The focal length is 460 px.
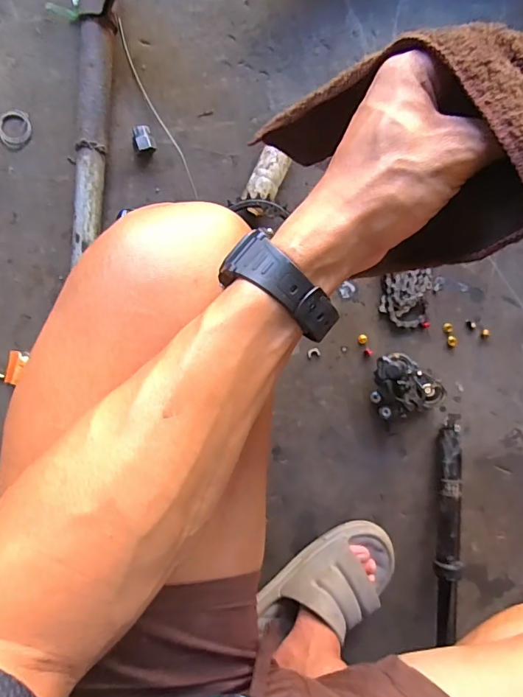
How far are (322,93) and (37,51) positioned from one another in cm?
46.2

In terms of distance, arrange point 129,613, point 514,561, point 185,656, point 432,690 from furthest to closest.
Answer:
point 514,561 → point 432,690 → point 185,656 → point 129,613

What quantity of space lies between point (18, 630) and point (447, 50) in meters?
0.314

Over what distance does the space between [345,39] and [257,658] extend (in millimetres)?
713

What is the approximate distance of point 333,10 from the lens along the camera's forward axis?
1.987ft

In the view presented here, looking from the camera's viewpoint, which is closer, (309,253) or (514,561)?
(309,253)

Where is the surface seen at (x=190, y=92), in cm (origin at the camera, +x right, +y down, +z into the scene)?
(-9.3, -33.6, 59.8)

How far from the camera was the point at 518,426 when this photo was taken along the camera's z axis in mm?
689

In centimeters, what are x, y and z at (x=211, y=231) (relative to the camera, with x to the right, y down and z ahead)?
(-3.1, -7.3, 28.3)

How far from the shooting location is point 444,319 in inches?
26.27

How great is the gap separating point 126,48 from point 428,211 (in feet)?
1.755

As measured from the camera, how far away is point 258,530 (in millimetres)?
358

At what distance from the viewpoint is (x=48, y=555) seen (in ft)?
0.614

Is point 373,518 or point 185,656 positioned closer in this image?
point 185,656

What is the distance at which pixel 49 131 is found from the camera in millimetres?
580

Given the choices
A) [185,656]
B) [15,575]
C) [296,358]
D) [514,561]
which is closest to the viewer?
[15,575]

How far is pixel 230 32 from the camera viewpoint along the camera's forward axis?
596mm

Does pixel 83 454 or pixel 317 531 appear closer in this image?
pixel 83 454

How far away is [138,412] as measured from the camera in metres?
0.209

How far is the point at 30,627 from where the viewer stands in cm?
18.1

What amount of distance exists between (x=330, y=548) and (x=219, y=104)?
0.622 metres

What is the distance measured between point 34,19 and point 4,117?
12.7cm

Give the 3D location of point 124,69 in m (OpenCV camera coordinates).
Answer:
(-0.174, -0.355, 0.580)
